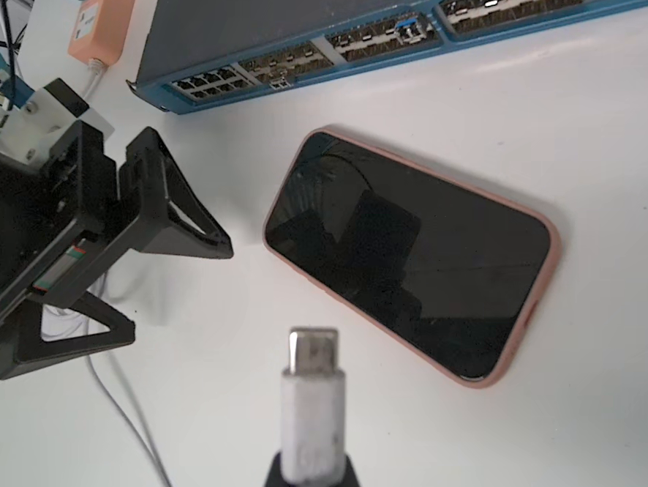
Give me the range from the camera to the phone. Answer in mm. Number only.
233
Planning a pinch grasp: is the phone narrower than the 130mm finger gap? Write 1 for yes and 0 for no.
1
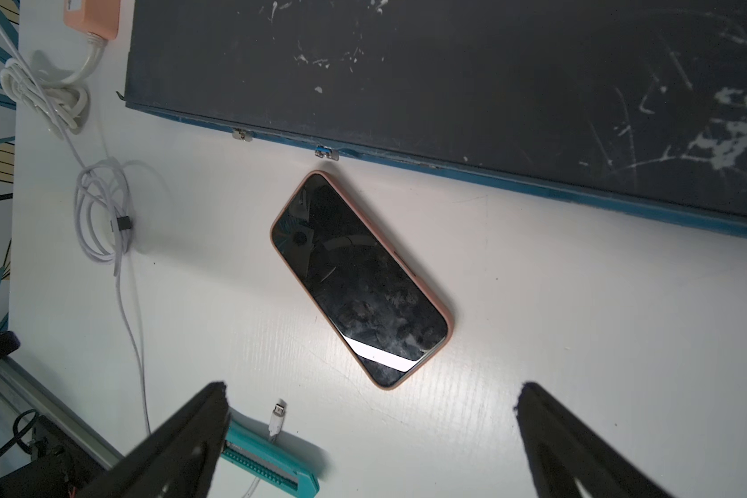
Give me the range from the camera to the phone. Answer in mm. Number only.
210
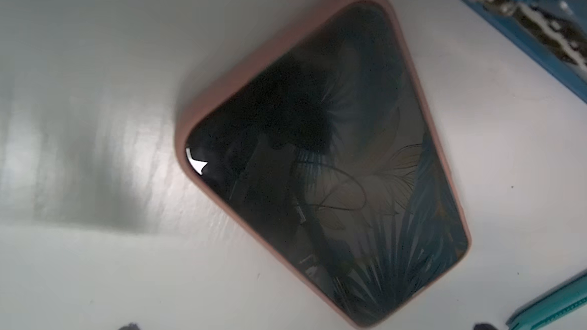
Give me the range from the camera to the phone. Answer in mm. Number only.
107
